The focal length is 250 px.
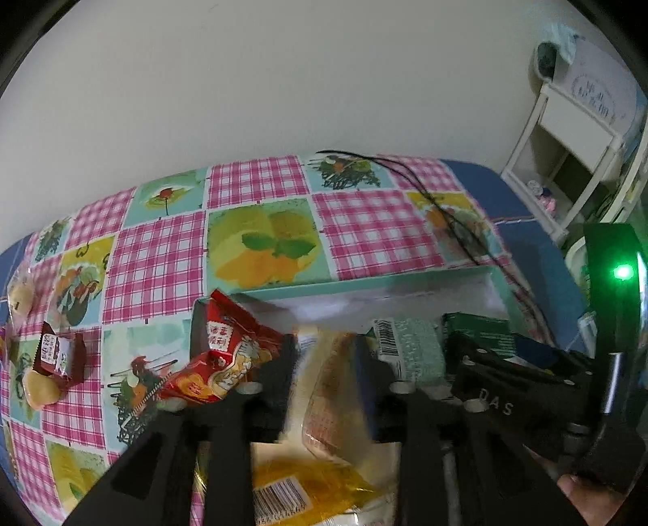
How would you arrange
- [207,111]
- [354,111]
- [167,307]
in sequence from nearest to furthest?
[167,307] → [207,111] → [354,111]

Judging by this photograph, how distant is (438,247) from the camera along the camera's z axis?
0.259 metres

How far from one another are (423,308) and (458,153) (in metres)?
0.383

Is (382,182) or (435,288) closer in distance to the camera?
(435,288)

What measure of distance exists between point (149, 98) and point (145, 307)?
0.901ft

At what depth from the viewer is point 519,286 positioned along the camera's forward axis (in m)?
0.244

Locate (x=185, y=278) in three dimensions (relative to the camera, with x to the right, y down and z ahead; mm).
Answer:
(-129, 1, 208)

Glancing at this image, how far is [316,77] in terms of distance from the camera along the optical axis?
0.841 feet

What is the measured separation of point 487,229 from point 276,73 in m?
0.357

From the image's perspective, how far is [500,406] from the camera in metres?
0.083

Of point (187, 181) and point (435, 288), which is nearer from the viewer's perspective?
point (435, 288)

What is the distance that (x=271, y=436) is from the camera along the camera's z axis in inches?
2.52

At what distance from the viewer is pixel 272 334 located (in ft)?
0.533

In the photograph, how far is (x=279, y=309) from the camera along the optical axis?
0.197 meters

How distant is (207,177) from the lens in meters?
0.285

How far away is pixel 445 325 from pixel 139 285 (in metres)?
0.290

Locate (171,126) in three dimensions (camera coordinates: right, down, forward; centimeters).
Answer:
(-20.7, -20.7, 24.6)

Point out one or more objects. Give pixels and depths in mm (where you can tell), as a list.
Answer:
- white shelf (575, 134)
- yellow packet (308, 486)
- white wall (284, 81): 252 mm
- red packet (223, 360): 137 mm
- tan packet (336, 389)
